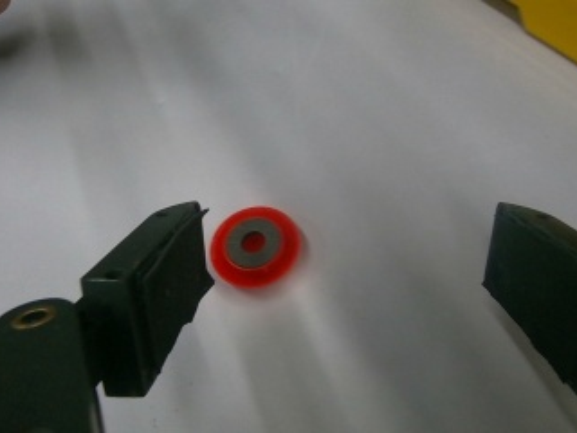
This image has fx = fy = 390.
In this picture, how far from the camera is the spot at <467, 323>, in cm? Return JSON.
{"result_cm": 11.2}
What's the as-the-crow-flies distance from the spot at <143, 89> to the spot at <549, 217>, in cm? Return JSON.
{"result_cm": 17.2}
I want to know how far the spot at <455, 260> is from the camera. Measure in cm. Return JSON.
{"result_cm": 12.2}
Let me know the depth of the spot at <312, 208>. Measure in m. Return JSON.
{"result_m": 0.140}
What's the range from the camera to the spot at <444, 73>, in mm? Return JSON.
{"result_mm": 168}
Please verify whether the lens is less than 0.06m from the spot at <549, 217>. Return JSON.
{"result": false}
